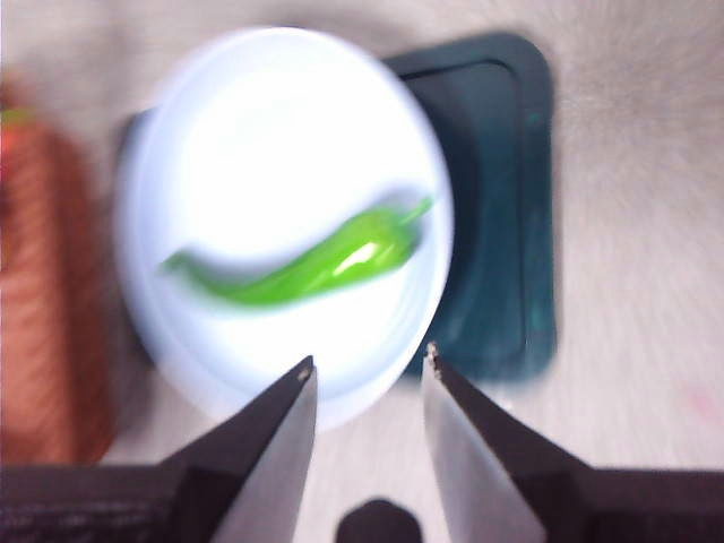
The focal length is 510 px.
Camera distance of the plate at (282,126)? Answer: It's roughly 27.0 cm from the lens.
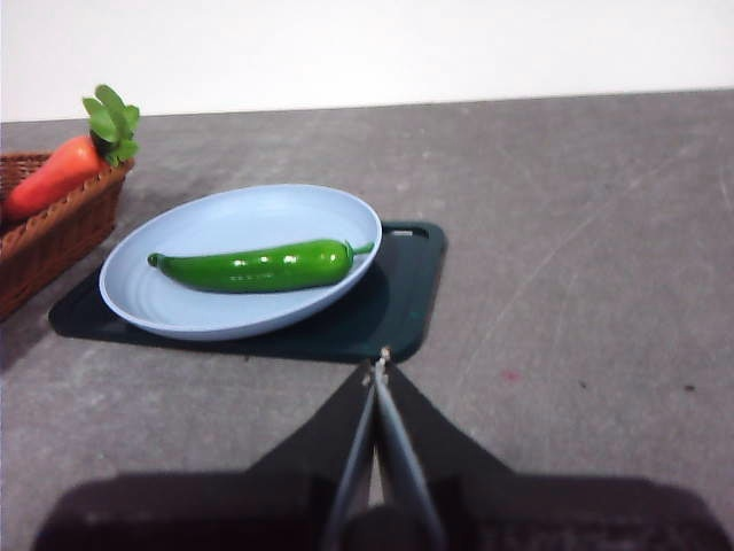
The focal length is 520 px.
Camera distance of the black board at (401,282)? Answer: It's roughly 36.7 cm from the lens.
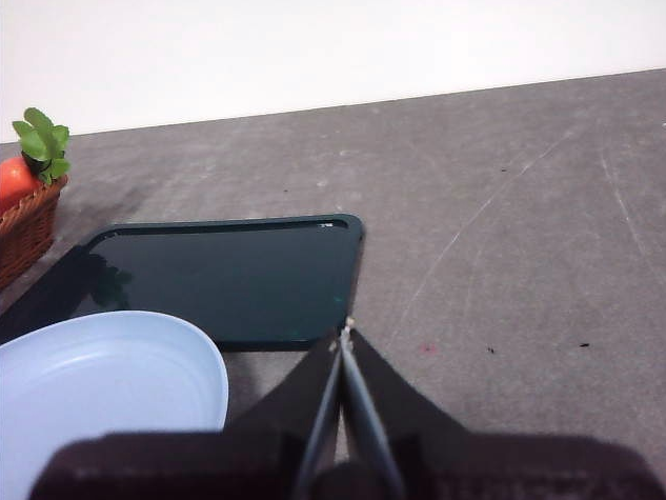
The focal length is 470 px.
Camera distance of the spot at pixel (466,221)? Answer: It's roughly 40.1 cm from the lens.
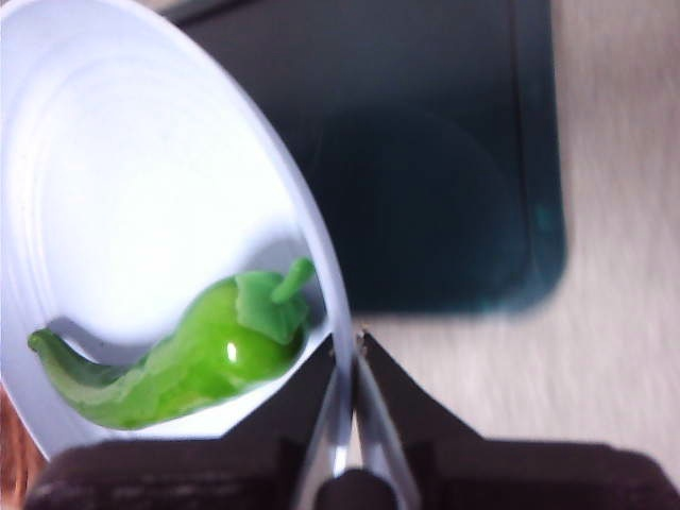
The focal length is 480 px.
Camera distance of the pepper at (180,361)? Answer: It's roughly 13.2 cm from the lens.
